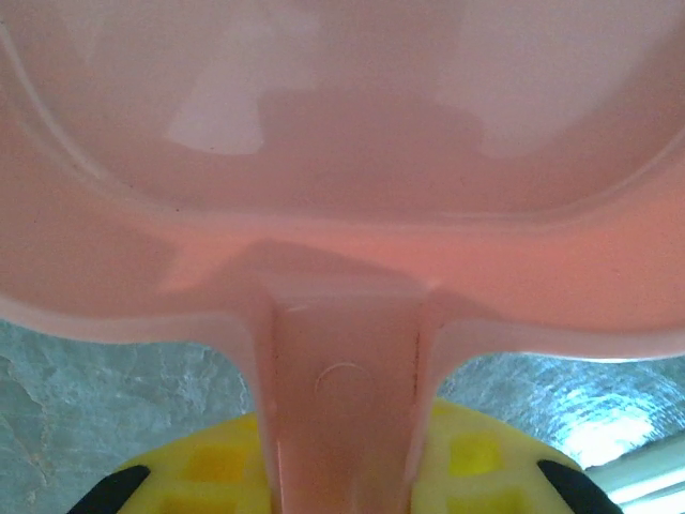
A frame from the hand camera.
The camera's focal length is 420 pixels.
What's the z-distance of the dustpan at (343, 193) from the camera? 8.2 centimetres
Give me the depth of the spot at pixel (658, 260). 6.3 centimetres
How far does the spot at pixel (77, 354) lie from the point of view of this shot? 13.5 centimetres
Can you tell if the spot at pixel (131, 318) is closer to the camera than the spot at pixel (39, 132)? yes
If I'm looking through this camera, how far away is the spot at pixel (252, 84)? 7.6 centimetres
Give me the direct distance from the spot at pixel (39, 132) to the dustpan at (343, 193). 5.8 centimetres
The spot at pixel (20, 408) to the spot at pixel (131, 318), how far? 14.2 centimetres
